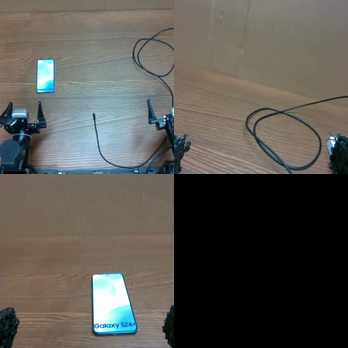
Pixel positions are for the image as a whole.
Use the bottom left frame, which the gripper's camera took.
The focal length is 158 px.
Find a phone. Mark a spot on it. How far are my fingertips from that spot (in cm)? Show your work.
Where the fingertips would meet: at (92, 316), depth ≈ 9.5 cm
Phone: at (113, 304), depth ≈ 30.5 cm
Ahead = object depth − fingertip depth = 30.5 − 9.5 = 21.0 cm
Right of the fingertips ≈ 3.9 cm
Down from the fingertips ≈ 5.0 cm
Distance = √(ahead² + right² + down²) = √(21.0² + 3.9² + 5.0²) = 21.9 cm
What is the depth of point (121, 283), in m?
0.354
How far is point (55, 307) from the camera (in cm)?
31.3
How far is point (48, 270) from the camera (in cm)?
41.8
